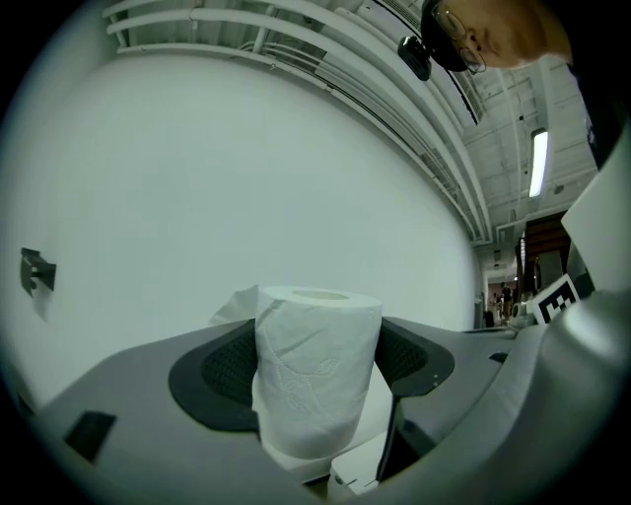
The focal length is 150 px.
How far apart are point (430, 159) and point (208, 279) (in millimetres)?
2116

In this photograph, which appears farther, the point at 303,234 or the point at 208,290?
the point at 303,234

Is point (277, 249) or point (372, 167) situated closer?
point (277, 249)

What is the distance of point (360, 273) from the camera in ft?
2.095

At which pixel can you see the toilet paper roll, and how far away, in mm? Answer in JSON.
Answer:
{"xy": [318, 380], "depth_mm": 71}

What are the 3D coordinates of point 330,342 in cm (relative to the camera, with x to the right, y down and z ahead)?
(0.8, 5.0, 7.4)

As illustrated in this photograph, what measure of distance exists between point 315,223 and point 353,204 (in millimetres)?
249

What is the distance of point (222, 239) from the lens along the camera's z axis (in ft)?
1.327

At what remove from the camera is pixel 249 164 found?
1.574ft

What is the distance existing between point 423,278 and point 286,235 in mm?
1017

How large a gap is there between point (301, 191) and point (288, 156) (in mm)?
178

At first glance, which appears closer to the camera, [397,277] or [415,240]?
[397,277]

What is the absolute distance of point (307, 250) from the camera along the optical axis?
53.4cm

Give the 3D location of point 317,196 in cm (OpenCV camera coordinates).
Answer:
(0.7, -22.7, 59.9)

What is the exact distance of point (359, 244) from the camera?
2.186 ft

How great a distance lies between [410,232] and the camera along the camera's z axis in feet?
3.091

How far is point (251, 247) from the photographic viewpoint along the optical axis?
0.444 metres

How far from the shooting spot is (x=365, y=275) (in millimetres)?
650
